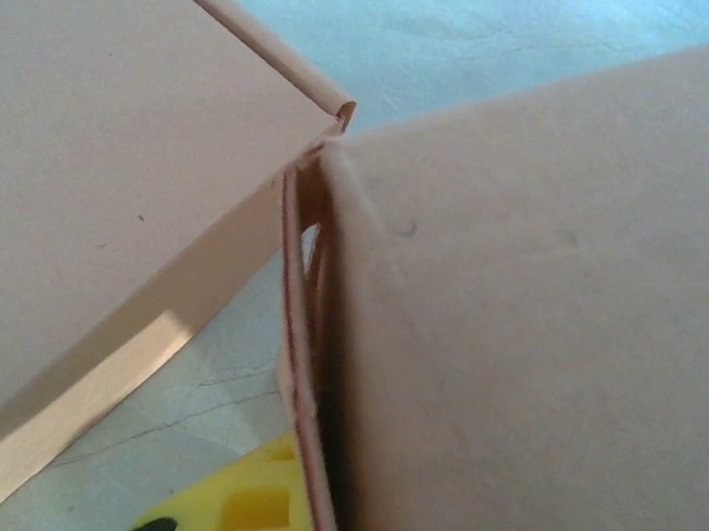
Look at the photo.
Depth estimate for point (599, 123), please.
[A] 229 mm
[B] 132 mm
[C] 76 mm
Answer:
C
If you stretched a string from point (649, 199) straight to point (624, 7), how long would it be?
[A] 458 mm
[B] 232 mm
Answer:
B
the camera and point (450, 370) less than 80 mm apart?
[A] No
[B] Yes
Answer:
B
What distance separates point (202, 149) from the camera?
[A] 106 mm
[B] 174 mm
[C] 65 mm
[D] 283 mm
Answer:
A
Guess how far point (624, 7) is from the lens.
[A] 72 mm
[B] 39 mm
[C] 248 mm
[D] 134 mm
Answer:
C
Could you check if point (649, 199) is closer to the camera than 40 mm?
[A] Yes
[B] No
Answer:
B
